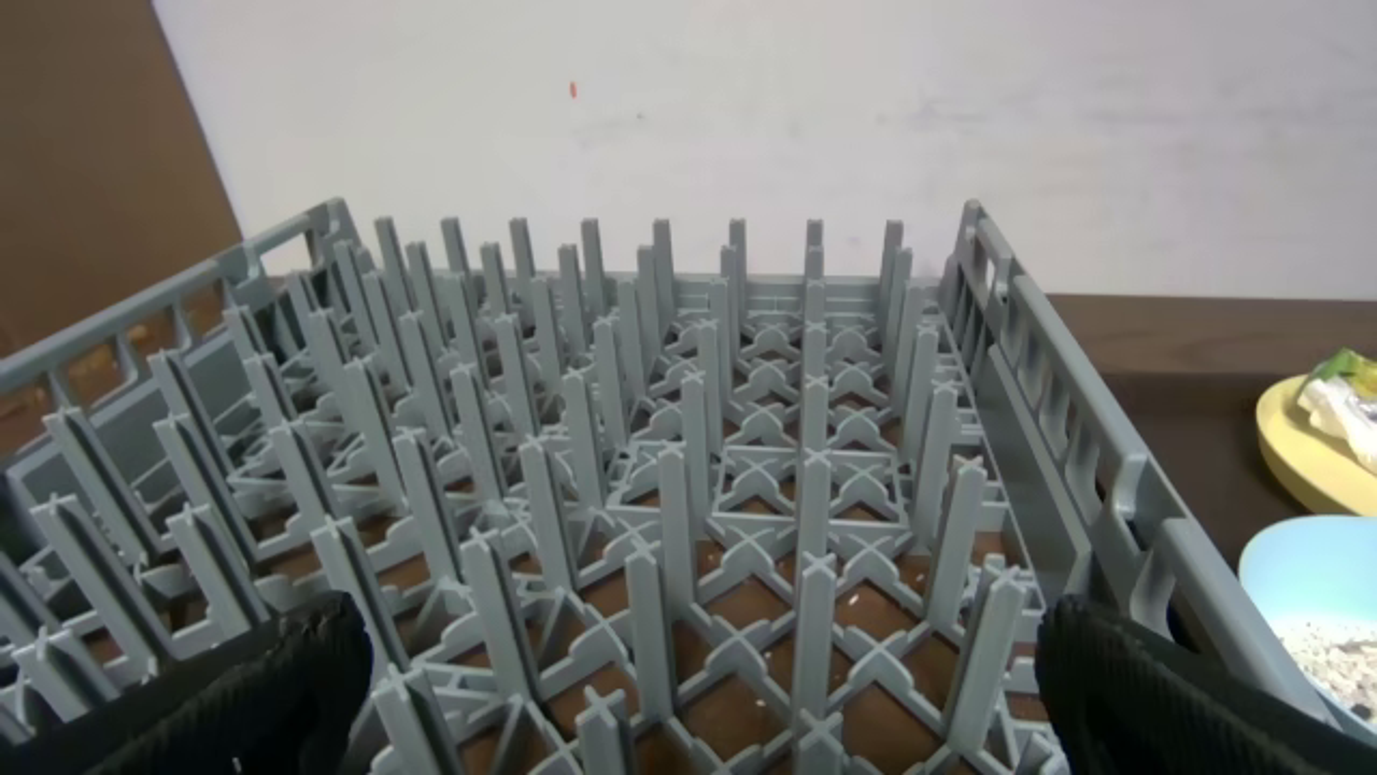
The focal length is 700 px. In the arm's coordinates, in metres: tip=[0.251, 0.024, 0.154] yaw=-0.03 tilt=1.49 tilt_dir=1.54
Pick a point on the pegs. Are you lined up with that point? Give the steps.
Pegs: pixel (689, 539)
Going straight down, the gripper lands: below the image
Offset right in the image: about -0.005 m
Offset up in the image: about 0.145 m
Image right, in the arm's axes = (cos(yaw), sin(yaw)) = (cos(-0.03), sin(-0.03)) = (1.000, -0.030)
Image up, in the arm's axes = (-sin(yaw), cos(yaw)) = (0.030, 1.000)
Move = offset right * image right + offset up * image up = -0.005 * (1.000, -0.030) + 0.145 * (0.030, 1.000) = (-0.001, 0.145) m
Goal = tip + move = (0.251, 0.024) + (-0.001, 0.145) = (0.250, 0.169) m
Length of the move = sqrt((-0.001)^2 + 0.145^2) = 0.145 m
Lined up (within 0.02 m)? 0.145 >= 0.02, so no
